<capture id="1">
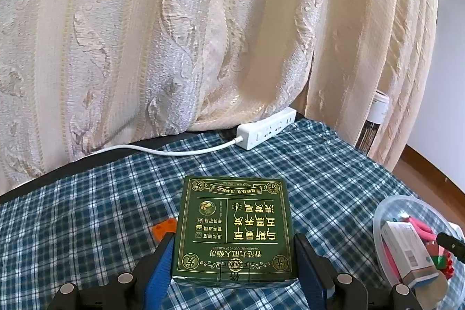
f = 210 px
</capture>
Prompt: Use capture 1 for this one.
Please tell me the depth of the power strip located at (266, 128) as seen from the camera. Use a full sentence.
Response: Measured from the camera, the power strip located at (266, 128) is 418 mm away.

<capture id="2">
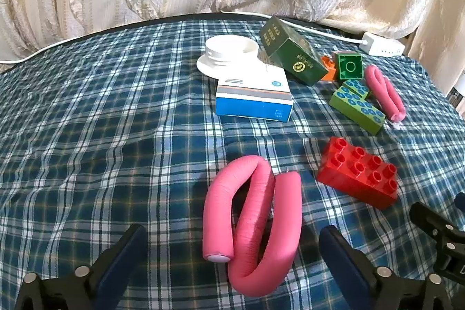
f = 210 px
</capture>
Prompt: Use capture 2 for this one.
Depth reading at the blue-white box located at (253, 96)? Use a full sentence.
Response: Along the camera's viewing axis, the blue-white box located at (253, 96) is 164 mm out.

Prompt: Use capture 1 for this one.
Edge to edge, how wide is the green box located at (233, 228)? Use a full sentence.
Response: The green box located at (233, 228) is approximately 64 mm in width.

